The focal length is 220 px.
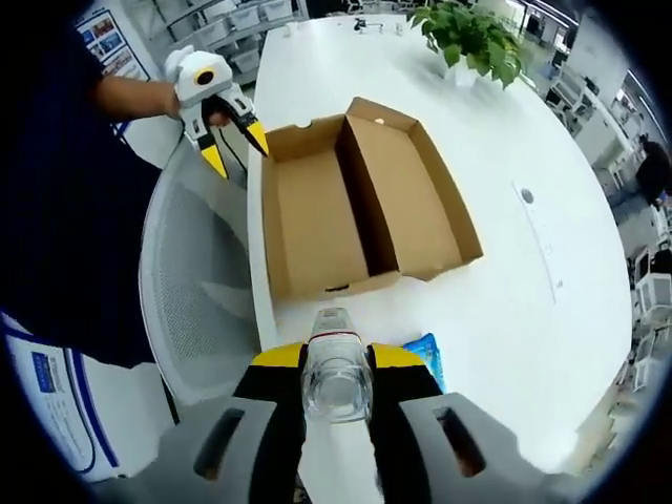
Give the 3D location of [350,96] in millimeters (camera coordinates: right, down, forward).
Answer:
(36, -409, 492)

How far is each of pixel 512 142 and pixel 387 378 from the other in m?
0.66

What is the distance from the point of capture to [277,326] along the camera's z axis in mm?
330

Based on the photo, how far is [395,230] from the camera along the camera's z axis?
27.1cm

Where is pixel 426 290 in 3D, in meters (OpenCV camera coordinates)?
(0.141, 0.066, 0.324)

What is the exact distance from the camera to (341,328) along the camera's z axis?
0.12 metres

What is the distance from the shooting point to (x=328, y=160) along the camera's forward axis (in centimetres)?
41.9

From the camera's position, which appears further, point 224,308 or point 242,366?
point 224,308

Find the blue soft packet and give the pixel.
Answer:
[425, 358]

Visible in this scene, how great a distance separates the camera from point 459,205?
1.061ft

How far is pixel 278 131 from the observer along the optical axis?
0.34 m

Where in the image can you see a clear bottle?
(336, 370)

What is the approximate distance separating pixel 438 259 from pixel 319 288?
0.601 ft

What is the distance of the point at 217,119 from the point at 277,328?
33.8 centimetres

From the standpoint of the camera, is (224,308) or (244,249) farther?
(244,249)

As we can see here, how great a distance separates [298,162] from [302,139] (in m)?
0.06

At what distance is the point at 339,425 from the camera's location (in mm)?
267

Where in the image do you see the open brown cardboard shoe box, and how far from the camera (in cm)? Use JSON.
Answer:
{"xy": [357, 205], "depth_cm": 37.9}

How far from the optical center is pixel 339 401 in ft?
0.22

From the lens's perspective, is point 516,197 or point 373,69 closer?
point 516,197

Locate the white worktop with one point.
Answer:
(546, 159)
